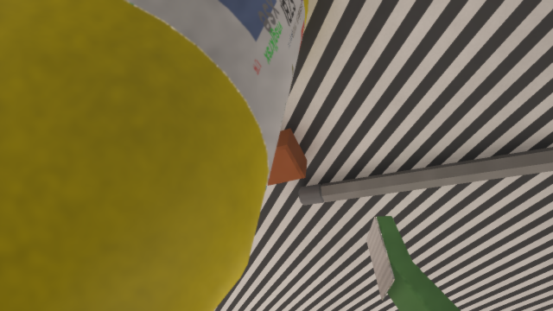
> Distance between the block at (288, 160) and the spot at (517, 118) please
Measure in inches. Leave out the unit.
3.6
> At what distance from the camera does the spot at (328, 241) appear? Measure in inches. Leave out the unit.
7.7
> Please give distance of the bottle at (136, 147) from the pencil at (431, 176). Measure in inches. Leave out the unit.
5.4
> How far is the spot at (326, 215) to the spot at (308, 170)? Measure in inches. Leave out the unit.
1.5
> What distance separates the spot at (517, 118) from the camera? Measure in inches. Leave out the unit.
4.8
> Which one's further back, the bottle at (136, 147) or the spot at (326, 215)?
spot at (326, 215)
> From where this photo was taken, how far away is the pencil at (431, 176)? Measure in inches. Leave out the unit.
5.4
